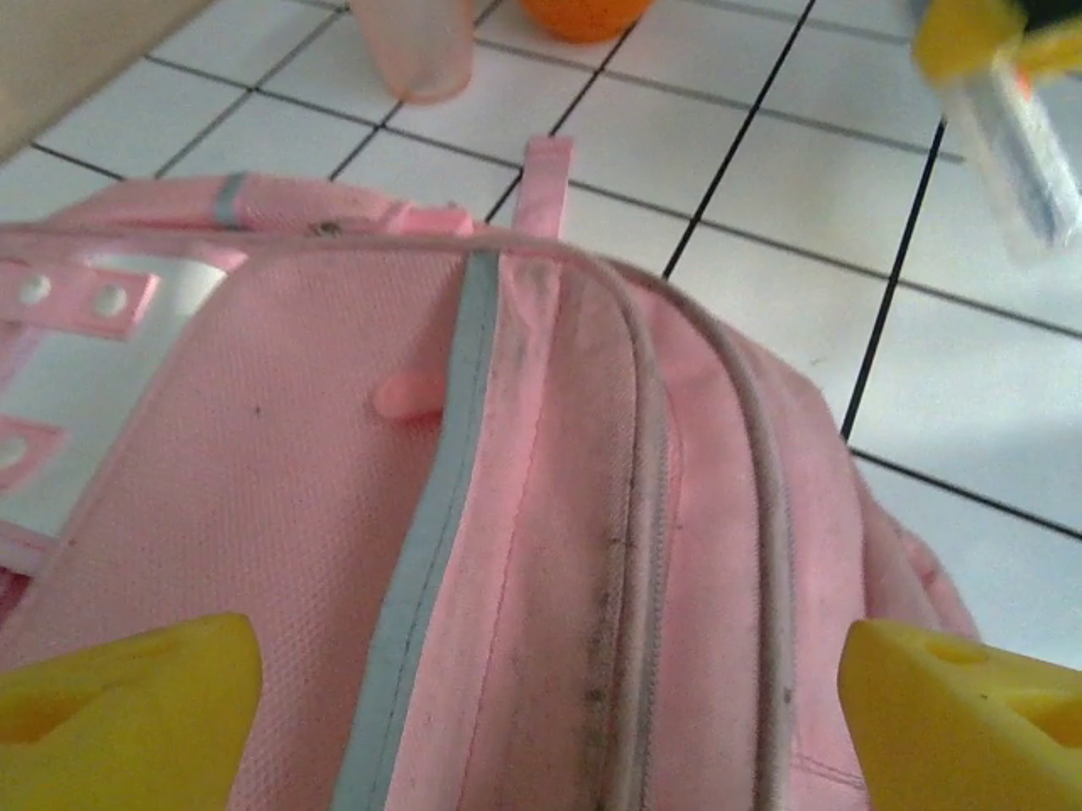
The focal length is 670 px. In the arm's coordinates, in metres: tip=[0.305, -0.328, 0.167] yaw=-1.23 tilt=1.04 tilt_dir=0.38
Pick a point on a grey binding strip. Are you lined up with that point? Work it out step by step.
Grey binding strip: pixel (366, 772)
Going straight down, the gripper lands at: (556, 696)
Error right in the image ≈ -0.033 m
Error up in the image ≈ -0.013 m
Image right, in the arm's axes = (cos(yaw), sin(yaw)) = (cos(-1.23), sin(-1.23)) = (0.334, -0.942)
Image up, in the arm's axes = (-sin(yaw), cos(yaw)) = (0.942, 0.334)
Move = error right × image right + error up × image up = -0.033 × (0.334, -0.942) + (-0.013) × (0.942, 0.334) = (-0.023, 0.027) m
New position = tip + move = (0.305, -0.328) + (-0.023, 0.027) = (0.282, -0.301) m
Length of the move = √((-0.023)² + 0.027²) = 0.035 m
Lined up (within 0.02 m)? 0.035 ≥ 0.02, so no
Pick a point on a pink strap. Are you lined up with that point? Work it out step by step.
Pink strap: pixel (546, 173)
Going straight down, the gripper lands at: (556, 696)
Error right in the image ≈ -0.006 m
Error up in the image ≈ 0.291 m
Image right, in the arm's axes = (cos(yaw), sin(yaw)) = (cos(-1.23), sin(-1.23)) = (0.334, -0.942)
Image up, in the arm's axes = (-sin(yaw), cos(yaw)) = (0.942, 0.334)
Move = error right × image right + error up × image up = -0.006 × (0.334, -0.942) + 0.291 × (0.942, 0.334) = (0.272, 0.103) m
New position = tip + move = (0.305, -0.328) + (0.272, 0.103) = (0.577, -0.225) m
Length of the move = √(0.272² + 0.103²) = 0.291 m
Lined up (within 0.02 m)? 0.291 ≥ 0.02, so no
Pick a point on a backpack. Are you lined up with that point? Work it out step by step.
Backpack: pixel (550, 544)
Going straight down, the gripper lands at: (556, 696)
Error right in the image ≈ -0.001 m
Error up in the image ≈ 0.029 m
Image right, in the arm's axes = (cos(yaw), sin(yaw)) = (cos(-1.23), sin(-1.23)) = (0.334, -0.942)
Image up, in the arm's axes = (-sin(yaw), cos(yaw)) = (0.942, 0.334)
Move = error right × image right + error up × image up = -0.001 × (0.334, -0.942) + 0.029 × (0.942, 0.334) = (0.027, 0.011) m
New position = tip + move = (0.305, -0.328) + (0.027, 0.011) = (0.332, -0.317) m
Length of the move = √(0.027² + 0.011²) = 0.029 m
Lined up (within 0.02 m)? 0.029 ≥ 0.02, so no
